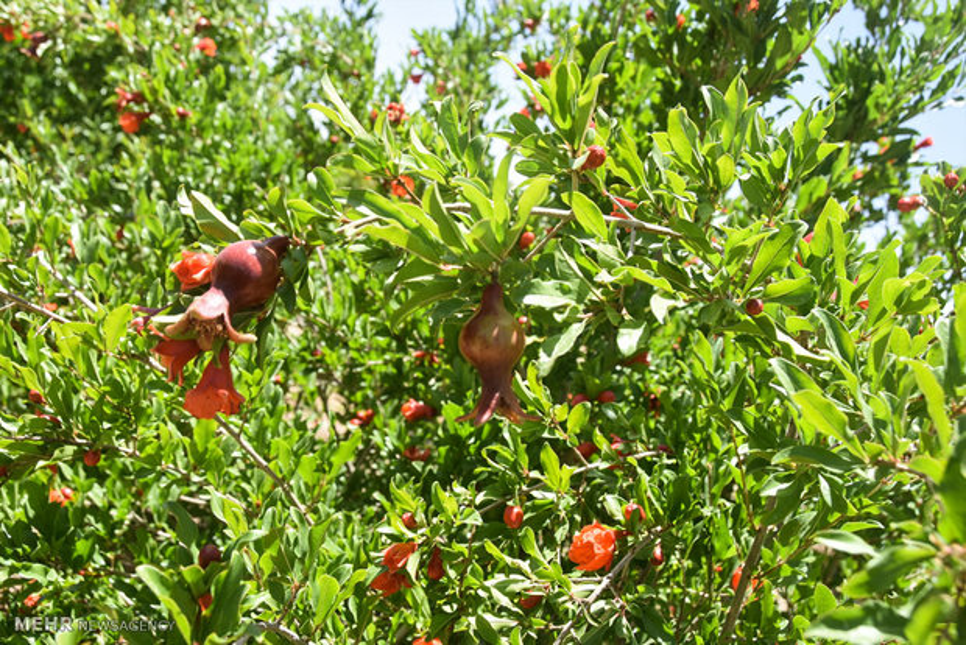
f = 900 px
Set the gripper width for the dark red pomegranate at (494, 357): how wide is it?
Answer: My estimate is 3.3 centimetres.
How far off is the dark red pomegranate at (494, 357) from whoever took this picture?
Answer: Close to 52.6 centimetres.
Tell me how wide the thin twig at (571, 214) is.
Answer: Around 0.5 centimetres, I'd say.
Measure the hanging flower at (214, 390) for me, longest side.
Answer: My estimate is 4.5 centimetres.
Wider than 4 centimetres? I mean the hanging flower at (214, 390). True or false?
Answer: false
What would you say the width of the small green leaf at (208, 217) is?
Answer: The small green leaf at (208, 217): about 1.6 centimetres.
